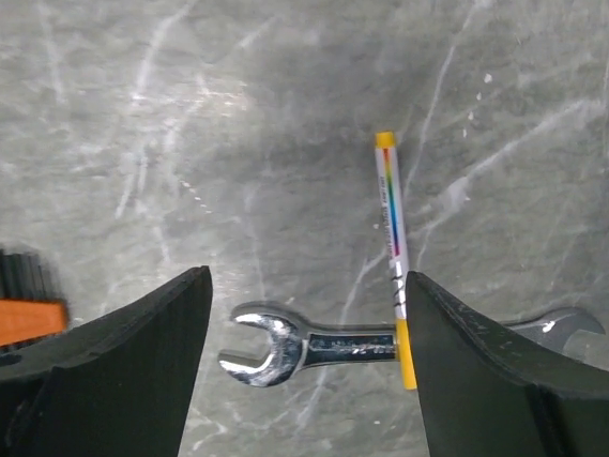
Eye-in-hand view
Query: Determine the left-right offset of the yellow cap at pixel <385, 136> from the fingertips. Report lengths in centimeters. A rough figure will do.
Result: Something like 4 centimeters to the right.
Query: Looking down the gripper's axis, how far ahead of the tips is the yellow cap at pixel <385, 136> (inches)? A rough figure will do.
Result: Something like 4 inches.
